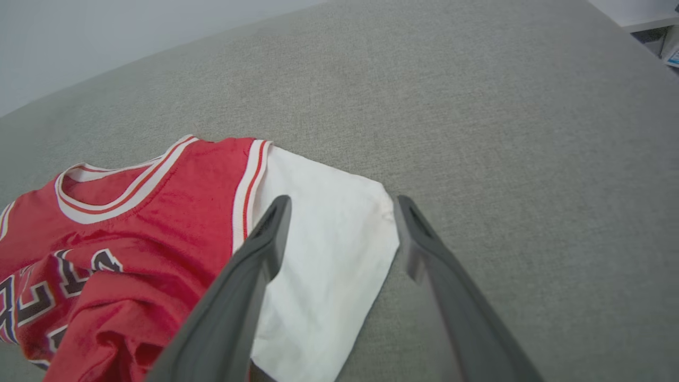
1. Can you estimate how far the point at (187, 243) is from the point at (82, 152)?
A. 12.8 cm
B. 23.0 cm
B. 23.0 cm
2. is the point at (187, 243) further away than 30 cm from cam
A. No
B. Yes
A. No
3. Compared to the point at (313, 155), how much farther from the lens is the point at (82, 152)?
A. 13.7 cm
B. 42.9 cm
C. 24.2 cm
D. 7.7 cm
D. 7.7 cm
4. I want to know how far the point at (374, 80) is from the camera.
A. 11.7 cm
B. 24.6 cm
B. 24.6 cm
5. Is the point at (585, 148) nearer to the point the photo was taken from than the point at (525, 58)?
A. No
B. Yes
B. Yes
